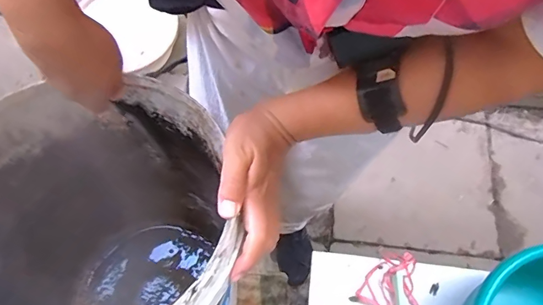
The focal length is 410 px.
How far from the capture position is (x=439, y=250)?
46.13 inches

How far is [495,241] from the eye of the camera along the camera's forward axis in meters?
1.183

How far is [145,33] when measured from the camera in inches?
54.53

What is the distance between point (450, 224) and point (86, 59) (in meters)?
1.158

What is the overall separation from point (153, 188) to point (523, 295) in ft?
2.207

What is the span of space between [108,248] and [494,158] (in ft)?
3.823

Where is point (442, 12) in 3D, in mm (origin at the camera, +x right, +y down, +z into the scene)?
(98, -80, 240)

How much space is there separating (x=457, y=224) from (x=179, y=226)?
87.7 centimetres

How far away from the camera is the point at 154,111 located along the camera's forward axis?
1.586 feet

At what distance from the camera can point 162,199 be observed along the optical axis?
2.344 ft

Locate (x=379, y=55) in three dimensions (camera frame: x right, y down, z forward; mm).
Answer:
(92, -82, 355)

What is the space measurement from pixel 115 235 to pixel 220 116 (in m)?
0.293

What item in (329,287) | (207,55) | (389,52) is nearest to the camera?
(389,52)

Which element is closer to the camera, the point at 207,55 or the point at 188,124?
the point at 188,124

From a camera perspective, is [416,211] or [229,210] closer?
[229,210]

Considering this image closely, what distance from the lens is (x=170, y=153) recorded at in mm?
517

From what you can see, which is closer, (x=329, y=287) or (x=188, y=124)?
(x=188, y=124)

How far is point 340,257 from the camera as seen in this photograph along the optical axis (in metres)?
0.780

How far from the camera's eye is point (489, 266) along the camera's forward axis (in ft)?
3.818

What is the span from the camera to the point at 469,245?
3.866 ft

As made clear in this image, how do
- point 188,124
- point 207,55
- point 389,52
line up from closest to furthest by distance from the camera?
1. point 389,52
2. point 188,124
3. point 207,55

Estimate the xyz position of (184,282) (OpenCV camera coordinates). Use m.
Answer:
(-0.149, 0.223, 0.681)

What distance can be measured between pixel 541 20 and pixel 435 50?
7.2cm
